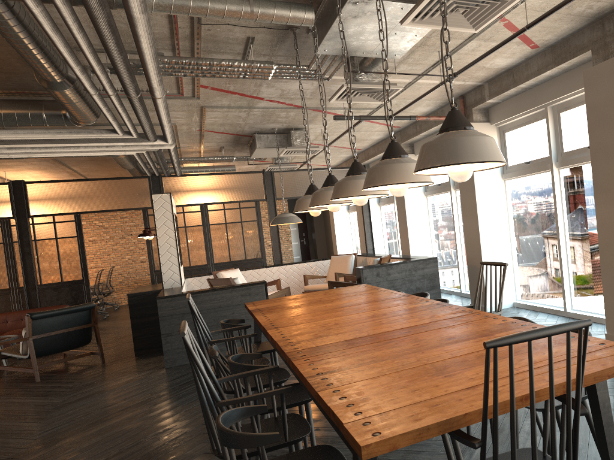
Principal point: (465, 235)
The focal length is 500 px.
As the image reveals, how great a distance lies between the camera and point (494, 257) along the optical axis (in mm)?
7109

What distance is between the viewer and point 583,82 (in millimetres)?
5415

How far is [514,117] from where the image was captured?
265 inches

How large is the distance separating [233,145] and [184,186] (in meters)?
1.40

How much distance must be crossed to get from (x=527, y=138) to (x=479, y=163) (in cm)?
483

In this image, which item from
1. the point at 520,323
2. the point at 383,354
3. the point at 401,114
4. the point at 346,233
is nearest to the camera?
the point at 383,354

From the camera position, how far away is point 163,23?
3.85 meters

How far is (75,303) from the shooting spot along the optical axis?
952 centimetres

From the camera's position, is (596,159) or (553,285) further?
(553,285)

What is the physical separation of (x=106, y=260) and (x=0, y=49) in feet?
34.7

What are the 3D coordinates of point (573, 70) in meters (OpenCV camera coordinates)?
(1.19, -1.82, 5.52)

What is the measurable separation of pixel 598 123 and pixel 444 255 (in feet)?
16.7

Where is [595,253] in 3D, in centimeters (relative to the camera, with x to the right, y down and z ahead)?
(151, 22, 577)

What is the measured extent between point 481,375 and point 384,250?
10.6 meters

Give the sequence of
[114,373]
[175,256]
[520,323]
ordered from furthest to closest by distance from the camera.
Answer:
[175,256] → [114,373] → [520,323]

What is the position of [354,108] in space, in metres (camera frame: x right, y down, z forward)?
(-1.60, -1.83, 7.20)

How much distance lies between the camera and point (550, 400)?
4.83 ft

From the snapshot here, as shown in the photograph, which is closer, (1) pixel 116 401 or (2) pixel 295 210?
(2) pixel 295 210

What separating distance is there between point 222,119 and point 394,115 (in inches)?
103

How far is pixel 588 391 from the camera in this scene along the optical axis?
209cm

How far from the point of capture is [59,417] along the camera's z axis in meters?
4.34

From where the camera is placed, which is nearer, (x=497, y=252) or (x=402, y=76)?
(x=402, y=76)

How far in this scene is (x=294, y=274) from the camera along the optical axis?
31.8 ft
